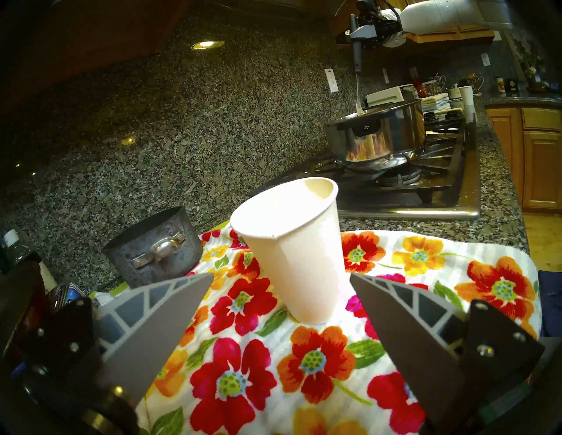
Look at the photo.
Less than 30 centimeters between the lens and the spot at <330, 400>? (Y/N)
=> Y.
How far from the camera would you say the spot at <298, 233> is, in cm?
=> About 12.7 centimeters.
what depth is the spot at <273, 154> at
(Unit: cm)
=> About 73.2 centimeters.
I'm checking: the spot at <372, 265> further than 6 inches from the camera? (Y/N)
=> Y.
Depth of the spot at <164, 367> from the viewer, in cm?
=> About 17.7 centimeters.
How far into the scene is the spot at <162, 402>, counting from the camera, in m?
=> About 0.142 meters.
